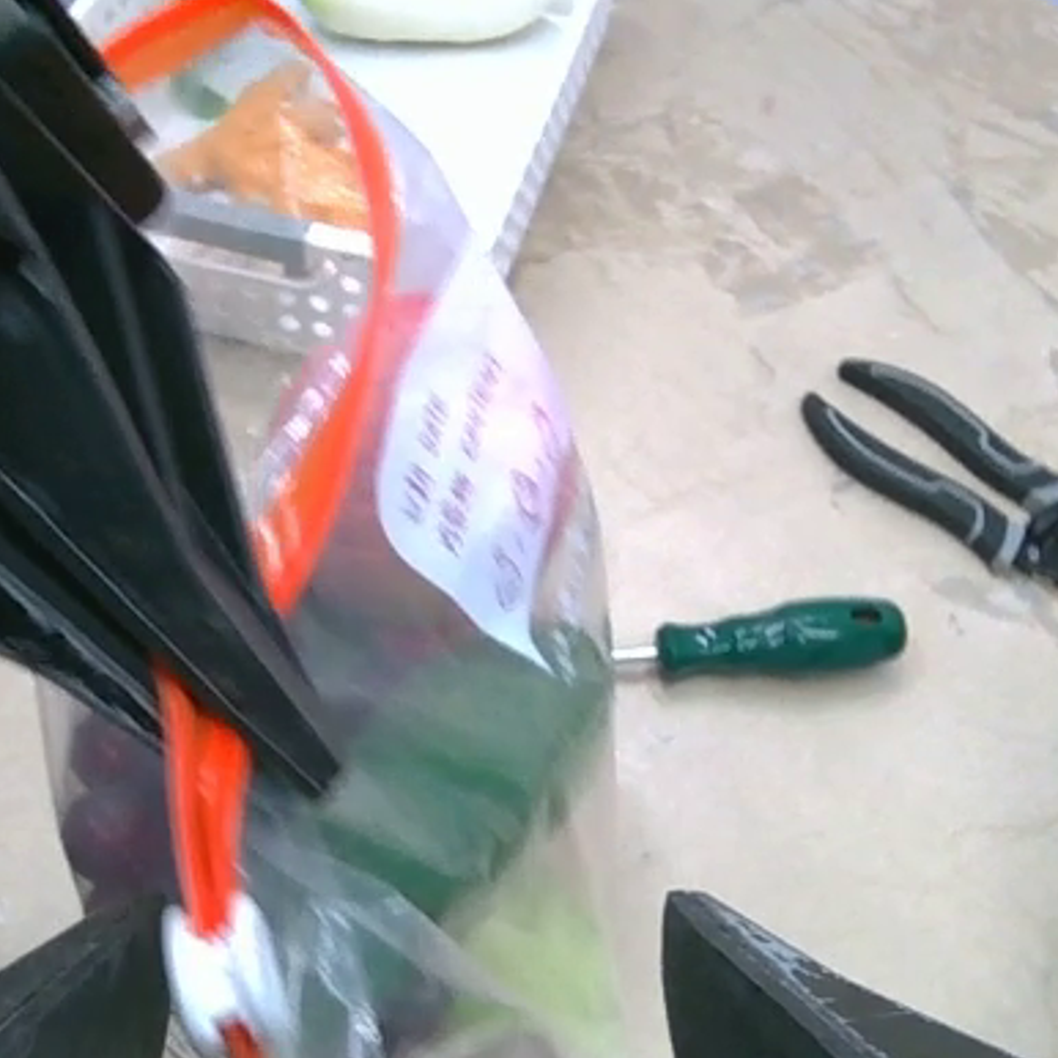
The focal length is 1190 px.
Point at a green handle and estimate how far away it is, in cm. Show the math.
Position in the image: (809, 637)
Edges: (655, 649), (906, 631)
Size in the image = sqrt((906 - 655)**2 + (649 - 631)**2) = 252 px
True size ~ 8.7 cm
Depth = focal length * true size / size in the image = 1190 * 8.7 / 252 = 41.1 cm
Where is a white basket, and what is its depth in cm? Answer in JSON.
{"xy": [481, 100], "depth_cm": 58.6}
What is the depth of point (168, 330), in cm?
16.2
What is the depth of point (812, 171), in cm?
57.2
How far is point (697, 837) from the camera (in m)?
0.402
